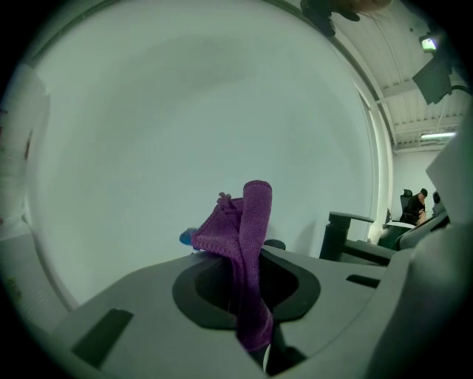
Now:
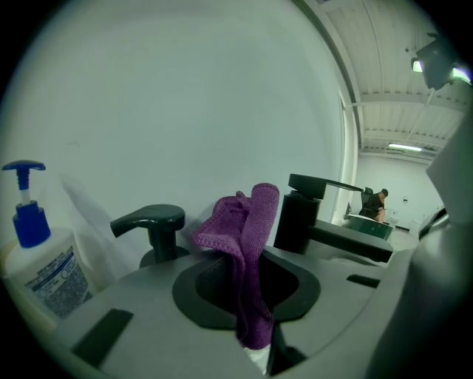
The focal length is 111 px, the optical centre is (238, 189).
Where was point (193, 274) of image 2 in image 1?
on the gripper
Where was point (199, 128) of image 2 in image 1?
[281, 195]
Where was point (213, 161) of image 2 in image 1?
[288, 212]
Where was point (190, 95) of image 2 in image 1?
[275, 177]
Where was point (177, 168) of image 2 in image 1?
[271, 219]
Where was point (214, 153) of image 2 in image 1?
[288, 207]
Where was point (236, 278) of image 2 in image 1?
on the gripper
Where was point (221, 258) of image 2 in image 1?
on the gripper
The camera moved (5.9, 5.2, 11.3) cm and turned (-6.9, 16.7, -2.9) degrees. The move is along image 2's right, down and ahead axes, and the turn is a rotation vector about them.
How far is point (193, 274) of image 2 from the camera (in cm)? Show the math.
Match in image 1: it moves with the camera, so can't triangulate
Depth by eye ≈ 5.5 cm
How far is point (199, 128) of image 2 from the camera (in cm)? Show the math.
Match in image 1: (281, 195)
Lens distortion: too large to triangulate
Depth by eye ≈ 10.4 cm
